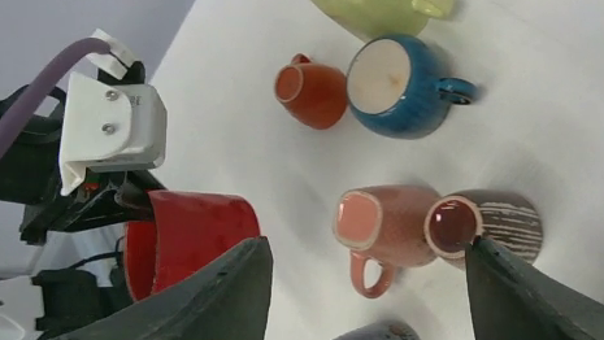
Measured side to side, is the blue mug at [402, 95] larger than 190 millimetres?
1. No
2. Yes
1. No

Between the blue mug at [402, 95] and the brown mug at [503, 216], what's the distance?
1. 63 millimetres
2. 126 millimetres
2. 126 millimetres

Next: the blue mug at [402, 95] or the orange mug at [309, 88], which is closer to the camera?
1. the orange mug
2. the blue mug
2. the blue mug

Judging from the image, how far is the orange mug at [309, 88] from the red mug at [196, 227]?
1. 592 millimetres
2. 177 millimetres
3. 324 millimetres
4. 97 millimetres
2. 177 millimetres

